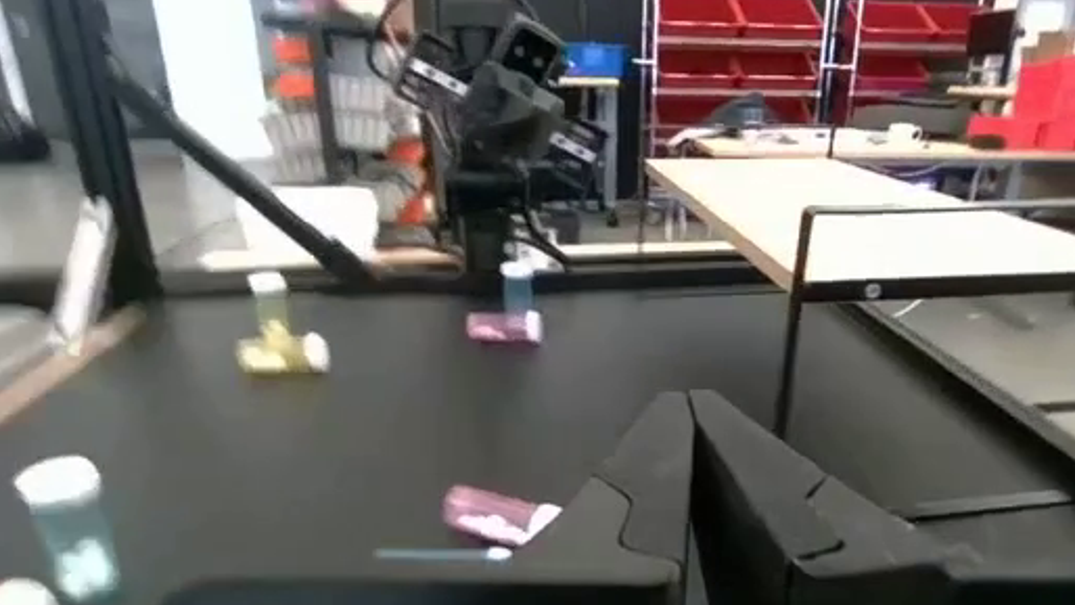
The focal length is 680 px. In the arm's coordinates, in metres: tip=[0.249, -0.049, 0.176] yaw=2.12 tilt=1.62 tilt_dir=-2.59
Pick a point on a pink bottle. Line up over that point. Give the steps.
Pink bottle: at (492, 516)
Where the gripper would land: below the image
Error right in the image ≈ -0.080 m
Error up in the image ≈ 0.210 m
Image right, in the arm's axes = (cos(yaw), sin(yaw)) = (cos(2.12), sin(2.12)) = (-0.522, 0.853)
Image up, in the arm's axes = (-sin(yaw), cos(yaw)) = (-0.853, -0.522)
Move = error right · image right + error up · image up = -0.080 · (-0.522, 0.853) + 0.210 · (-0.853, -0.522) = (-0.137, -0.178) m
Target = tip + move = (0.249, -0.049) + (-0.137, -0.178) = (0.112, -0.227) m
Length of the move = √((-0.137)² + (-0.178)²) = 0.225 m
Already lined up (within 0.02 m)? 0.225 ≥ 0.02, so no
